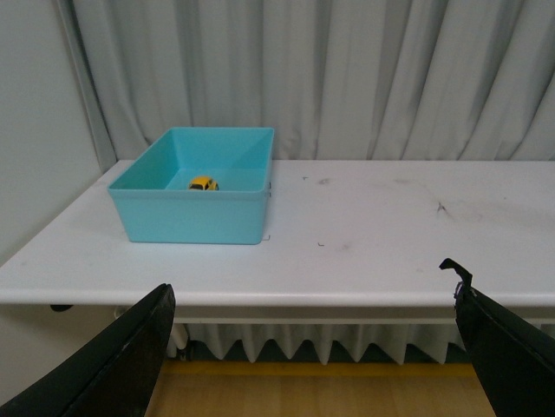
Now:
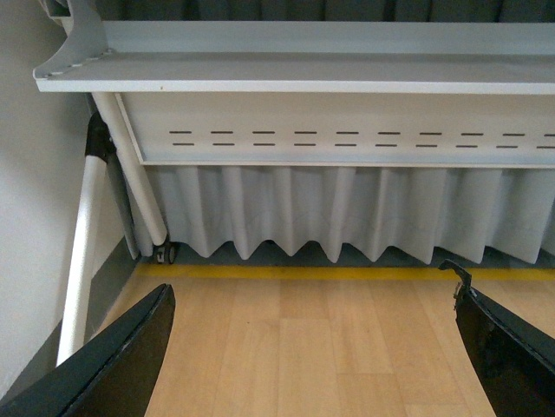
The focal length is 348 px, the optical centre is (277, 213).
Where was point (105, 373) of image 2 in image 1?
on the gripper
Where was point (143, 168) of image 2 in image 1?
hidden
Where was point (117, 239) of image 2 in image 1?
hidden
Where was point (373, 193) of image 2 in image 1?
hidden
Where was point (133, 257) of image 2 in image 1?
hidden
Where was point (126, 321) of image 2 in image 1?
on the gripper
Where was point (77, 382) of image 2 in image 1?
on the gripper
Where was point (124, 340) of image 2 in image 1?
on the gripper
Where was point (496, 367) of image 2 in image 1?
on the gripper
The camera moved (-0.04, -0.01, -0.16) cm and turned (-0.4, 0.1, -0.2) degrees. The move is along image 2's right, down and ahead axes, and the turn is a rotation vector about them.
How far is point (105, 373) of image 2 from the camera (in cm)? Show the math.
Same point in image 1: it moves with the camera, so can't triangulate
Depth ≈ 6.7 cm
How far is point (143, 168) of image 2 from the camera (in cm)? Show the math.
Same point in image 1: hidden, so can't triangulate
Depth ≈ 78.9 cm
